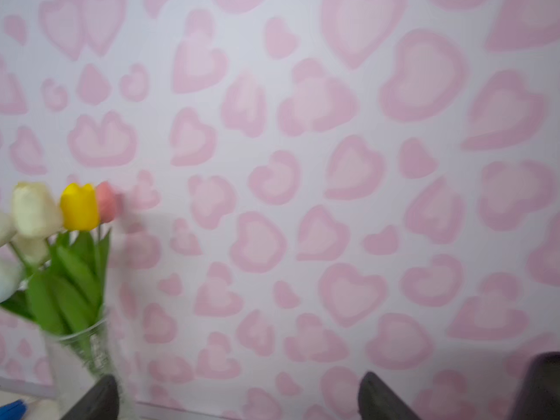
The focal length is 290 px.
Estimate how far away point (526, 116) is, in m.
0.253
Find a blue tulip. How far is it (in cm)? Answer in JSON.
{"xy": [7, 415], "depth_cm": 41.5}
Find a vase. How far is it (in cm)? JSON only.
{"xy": [81, 354], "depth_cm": 29.1}
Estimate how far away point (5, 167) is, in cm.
41.8
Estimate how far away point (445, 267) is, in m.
0.303
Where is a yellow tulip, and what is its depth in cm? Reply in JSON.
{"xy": [79, 206], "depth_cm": 26.2}
